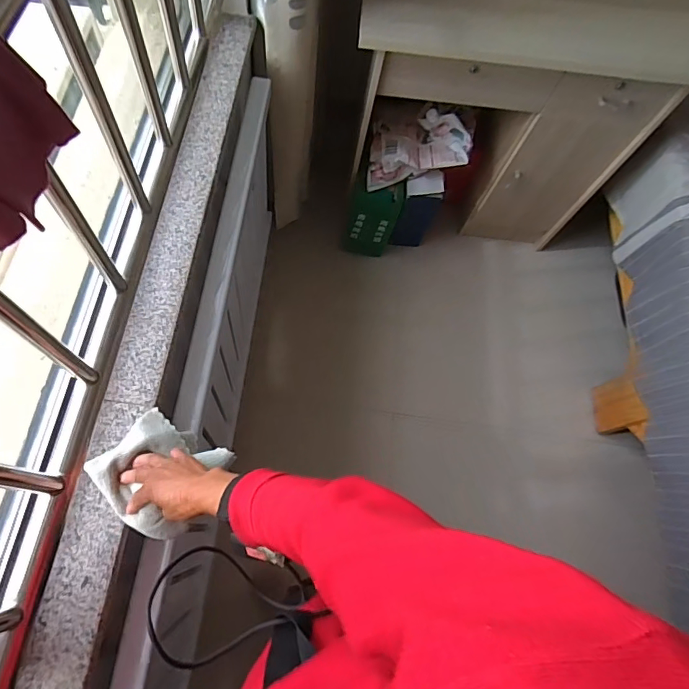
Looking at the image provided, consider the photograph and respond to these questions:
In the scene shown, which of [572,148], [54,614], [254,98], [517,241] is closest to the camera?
[54,614]

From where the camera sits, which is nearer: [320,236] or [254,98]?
[254,98]

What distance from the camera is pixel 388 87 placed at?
112.7 cm

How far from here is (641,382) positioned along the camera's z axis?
1232 millimetres

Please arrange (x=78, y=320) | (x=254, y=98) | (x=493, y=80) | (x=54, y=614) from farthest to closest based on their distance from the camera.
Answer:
(x=493, y=80)
(x=254, y=98)
(x=78, y=320)
(x=54, y=614)

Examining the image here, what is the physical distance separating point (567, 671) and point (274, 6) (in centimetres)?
108.3

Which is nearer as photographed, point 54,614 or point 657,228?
point 54,614

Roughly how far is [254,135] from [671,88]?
0.915m

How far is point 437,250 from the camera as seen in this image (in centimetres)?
158.5

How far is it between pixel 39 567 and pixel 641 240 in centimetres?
151.0

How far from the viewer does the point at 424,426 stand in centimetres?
143.0

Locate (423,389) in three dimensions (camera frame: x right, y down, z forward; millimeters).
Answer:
(227, 129, 1457)

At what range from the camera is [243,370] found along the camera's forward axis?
50.37 inches

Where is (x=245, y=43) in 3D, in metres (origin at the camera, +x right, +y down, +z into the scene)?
(-0.214, -0.646, 0.967)

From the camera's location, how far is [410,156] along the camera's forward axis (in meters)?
1.346

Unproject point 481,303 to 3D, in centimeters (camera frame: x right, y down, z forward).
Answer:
(41.9, -13.2, 153.0)

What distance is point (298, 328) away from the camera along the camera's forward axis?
1760 mm

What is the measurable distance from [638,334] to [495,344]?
0.358 metres

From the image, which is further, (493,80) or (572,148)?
(572,148)

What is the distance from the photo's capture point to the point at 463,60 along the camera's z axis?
107.5cm

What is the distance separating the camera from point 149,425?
660mm

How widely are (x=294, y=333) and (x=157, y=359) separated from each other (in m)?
1.058

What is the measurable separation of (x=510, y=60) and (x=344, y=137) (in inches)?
22.26
